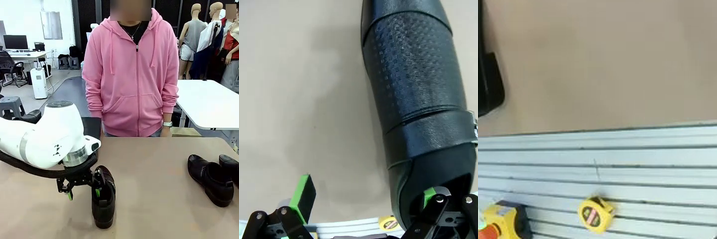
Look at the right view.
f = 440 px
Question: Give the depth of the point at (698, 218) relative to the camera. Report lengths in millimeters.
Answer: It's roughly 626 mm from the lens.

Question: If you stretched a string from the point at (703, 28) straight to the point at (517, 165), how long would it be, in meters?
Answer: Approximately 0.543 m.

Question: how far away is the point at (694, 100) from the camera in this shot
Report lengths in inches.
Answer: The point at (694, 100) sits about 16.5 in away.

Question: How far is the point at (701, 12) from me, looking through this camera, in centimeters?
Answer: That's 38.7 cm.

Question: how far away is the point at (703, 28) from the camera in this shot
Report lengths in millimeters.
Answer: About 391 mm.

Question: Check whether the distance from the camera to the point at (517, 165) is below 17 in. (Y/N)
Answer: N

